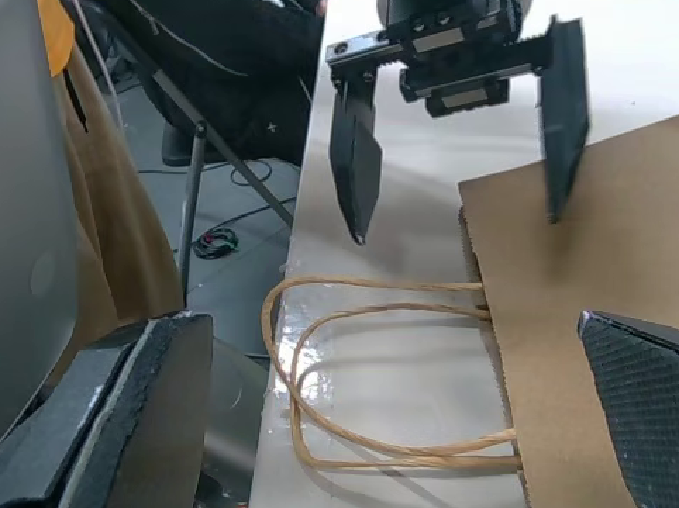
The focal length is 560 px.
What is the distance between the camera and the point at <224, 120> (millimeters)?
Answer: 936 mm.
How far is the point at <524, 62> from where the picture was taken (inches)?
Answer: 8.9 in.
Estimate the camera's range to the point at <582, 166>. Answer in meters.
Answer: 0.228 m.
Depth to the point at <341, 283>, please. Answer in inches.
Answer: 10.3 in.
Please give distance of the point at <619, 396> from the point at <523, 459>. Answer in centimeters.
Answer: 10.8 cm.
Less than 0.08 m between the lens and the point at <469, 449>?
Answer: No.
